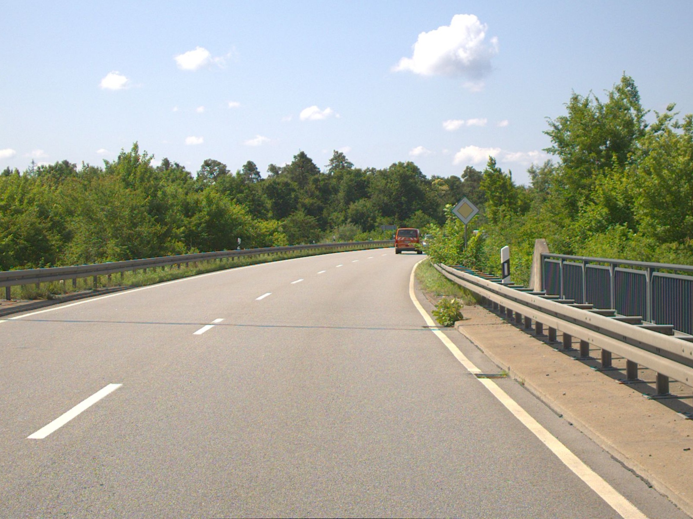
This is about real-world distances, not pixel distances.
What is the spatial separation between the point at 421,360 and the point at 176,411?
6129 millimetres

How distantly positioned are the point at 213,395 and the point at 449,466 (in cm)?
468

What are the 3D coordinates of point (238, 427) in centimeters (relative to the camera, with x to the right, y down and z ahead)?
(-86, 133, 1183)

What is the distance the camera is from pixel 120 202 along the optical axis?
63822 mm

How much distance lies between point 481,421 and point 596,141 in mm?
33682

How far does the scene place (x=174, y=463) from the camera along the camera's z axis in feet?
32.4

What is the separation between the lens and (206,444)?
10.7m

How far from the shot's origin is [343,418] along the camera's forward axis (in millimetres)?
12622

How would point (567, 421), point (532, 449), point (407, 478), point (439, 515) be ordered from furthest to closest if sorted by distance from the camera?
1. point (567, 421)
2. point (532, 449)
3. point (407, 478)
4. point (439, 515)

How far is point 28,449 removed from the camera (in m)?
10.4

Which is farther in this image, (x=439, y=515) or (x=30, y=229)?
(x=30, y=229)

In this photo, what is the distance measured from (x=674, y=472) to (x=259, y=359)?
9741mm

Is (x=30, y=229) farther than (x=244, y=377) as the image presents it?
Yes

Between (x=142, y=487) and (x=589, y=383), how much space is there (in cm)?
670

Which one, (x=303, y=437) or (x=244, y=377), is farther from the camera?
(x=244, y=377)

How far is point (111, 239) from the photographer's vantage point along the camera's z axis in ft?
202

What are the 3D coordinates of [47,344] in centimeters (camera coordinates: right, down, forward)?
(-409, 116, 2026)

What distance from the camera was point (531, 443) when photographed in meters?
11.0

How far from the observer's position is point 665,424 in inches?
450

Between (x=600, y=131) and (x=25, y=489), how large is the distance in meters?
38.0

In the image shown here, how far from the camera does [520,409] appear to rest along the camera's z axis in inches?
521

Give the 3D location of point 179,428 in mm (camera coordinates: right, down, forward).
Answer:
(-1316, 1329, 11710)

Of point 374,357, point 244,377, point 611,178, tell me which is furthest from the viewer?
point 611,178
